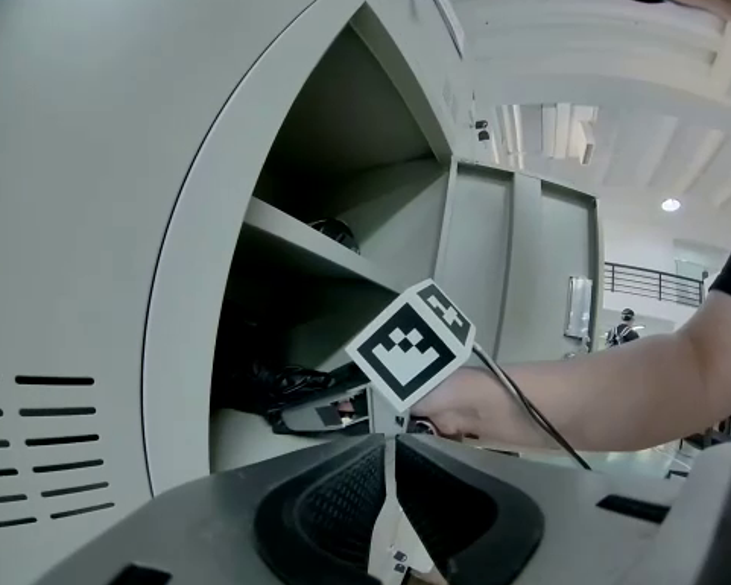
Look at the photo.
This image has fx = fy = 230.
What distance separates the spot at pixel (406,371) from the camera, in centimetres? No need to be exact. 15 centimetres.
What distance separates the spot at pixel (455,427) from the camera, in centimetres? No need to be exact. 17 centimetres.
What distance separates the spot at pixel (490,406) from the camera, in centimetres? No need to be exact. 16 centimetres.
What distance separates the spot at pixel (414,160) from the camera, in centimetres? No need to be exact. 36 centimetres.
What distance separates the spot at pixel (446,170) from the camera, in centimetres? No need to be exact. 34 centimetres.
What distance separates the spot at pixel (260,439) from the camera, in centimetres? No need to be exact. 19 centimetres.
